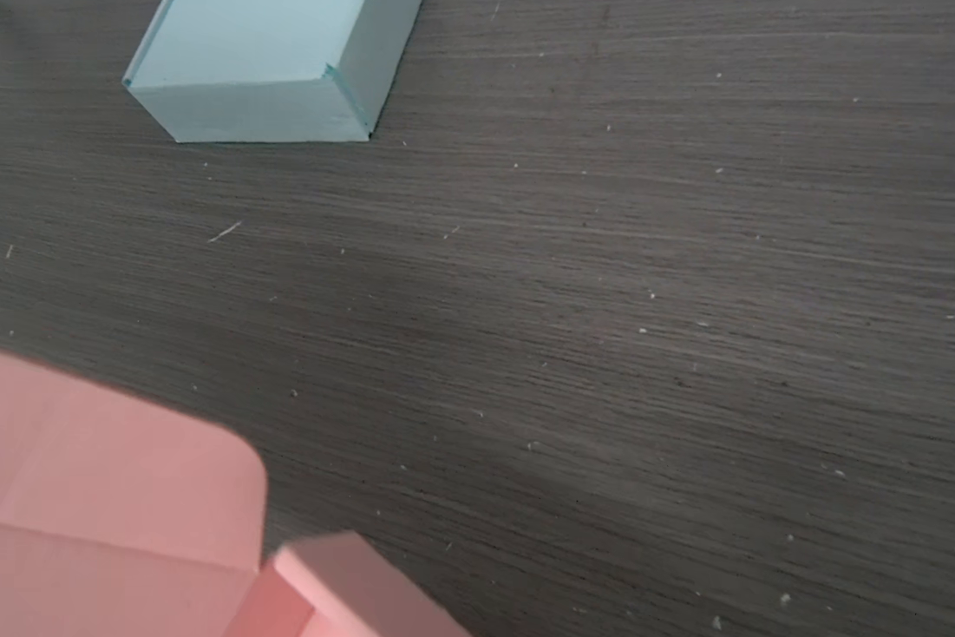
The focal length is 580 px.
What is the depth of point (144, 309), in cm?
32.7
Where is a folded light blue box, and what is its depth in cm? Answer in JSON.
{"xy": [277, 35], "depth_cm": 30.3}
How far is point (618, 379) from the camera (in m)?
0.221
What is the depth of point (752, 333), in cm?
21.0
